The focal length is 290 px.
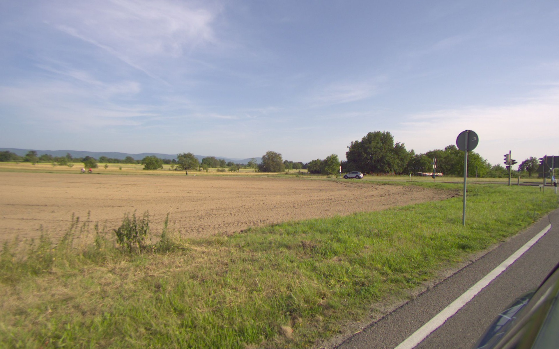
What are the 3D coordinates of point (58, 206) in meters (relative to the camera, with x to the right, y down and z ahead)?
(-11.50, 1.78, 15.33)

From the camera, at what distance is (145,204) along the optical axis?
1537 cm

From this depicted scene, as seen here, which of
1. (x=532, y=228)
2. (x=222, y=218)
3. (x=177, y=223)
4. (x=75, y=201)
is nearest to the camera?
(x=532, y=228)

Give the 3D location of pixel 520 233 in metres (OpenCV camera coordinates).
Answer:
(5.95, 1.46, 7.03)

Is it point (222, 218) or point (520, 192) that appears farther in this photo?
point (520, 192)

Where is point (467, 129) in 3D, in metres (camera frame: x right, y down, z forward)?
(5.44, -1.14, 8.22)

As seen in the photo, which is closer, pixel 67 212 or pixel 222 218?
pixel 222 218

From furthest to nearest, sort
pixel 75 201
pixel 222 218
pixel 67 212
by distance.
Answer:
pixel 75 201 → pixel 67 212 → pixel 222 218

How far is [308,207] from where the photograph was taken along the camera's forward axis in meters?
14.5

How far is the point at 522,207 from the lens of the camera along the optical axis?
1100 centimetres

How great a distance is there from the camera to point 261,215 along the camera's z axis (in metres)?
12.0

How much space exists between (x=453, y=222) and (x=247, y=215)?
715 centimetres

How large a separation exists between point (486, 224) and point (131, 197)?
1941 centimetres

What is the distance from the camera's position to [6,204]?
15.9m

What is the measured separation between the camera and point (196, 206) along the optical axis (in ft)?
48.0

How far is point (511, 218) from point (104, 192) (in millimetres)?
24581

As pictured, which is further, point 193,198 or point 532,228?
point 193,198

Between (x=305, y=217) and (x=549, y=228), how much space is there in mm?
6867

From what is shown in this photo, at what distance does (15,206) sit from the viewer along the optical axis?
15.2m

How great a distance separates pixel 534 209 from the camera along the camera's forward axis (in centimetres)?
1057

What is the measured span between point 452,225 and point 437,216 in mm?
1372

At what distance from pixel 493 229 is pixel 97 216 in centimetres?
1371

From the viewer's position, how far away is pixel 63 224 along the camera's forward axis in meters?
10.2
